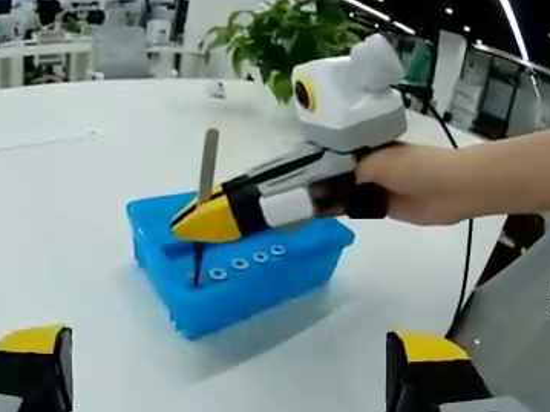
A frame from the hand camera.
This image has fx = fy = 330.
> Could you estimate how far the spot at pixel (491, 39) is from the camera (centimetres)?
383.0
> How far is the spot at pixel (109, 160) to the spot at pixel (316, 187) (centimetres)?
35.5
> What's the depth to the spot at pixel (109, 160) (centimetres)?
43.1
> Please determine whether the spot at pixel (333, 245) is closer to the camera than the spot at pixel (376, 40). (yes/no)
no
